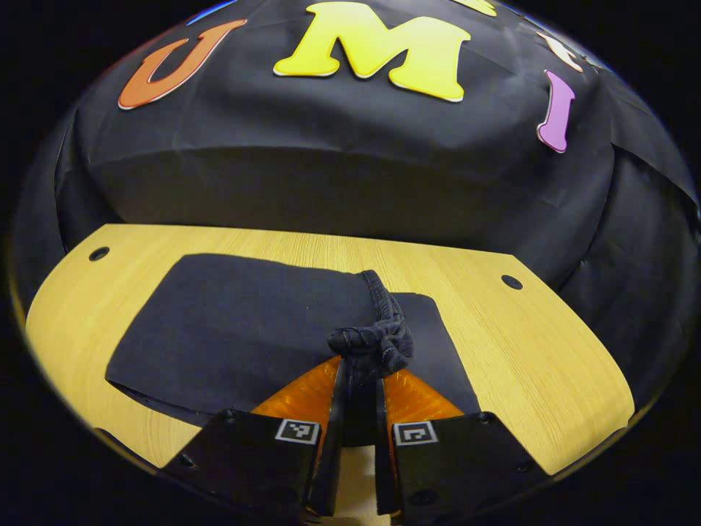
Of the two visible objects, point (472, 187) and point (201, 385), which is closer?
point (201, 385)

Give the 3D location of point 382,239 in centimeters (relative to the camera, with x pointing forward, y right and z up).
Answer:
(46.9, 6.4, 5.3)

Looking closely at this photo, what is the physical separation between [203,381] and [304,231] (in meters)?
0.352

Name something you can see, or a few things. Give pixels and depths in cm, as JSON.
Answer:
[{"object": "dark folded denim jeans", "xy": [232, 328], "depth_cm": 21.5}, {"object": "pale wooden table", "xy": [545, 364], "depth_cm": 21.4}]

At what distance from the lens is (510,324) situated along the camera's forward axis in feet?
0.948

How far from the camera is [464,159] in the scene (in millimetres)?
356

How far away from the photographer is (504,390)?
0.614 feet

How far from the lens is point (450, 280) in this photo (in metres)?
0.384

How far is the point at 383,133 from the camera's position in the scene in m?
0.331

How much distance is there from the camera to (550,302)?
352mm

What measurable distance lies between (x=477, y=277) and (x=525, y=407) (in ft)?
0.960

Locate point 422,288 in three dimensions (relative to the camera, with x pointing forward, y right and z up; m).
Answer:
(0.353, 0.113, -0.045)

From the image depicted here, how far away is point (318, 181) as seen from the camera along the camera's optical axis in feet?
1.260

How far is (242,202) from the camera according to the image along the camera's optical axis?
38.7cm

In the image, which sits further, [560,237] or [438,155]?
[560,237]

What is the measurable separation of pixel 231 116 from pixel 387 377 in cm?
45.4

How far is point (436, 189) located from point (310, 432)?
43.9cm

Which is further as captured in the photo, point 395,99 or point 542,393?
point 395,99
